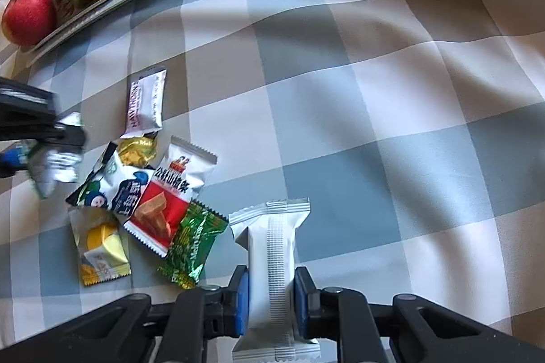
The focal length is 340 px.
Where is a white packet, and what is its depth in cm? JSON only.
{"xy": [147, 89], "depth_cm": 25.2}
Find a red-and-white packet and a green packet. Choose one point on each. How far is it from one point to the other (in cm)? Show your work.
Red-and-white packet: pixel (179, 176), depth ≈ 22.4 cm
Green packet: pixel (200, 227), depth ≈ 21.0 cm
Difference in the image plane ≈ 3.7 cm
Depth difference = 22.4 - 21.0 = 1.4 cm
Total distance = √(difference in the image plane² + depth difference²) = √(3.7² + 1.4²) = 4.0 cm
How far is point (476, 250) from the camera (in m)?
0.171
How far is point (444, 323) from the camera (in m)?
0.074
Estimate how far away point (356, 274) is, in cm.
19.0
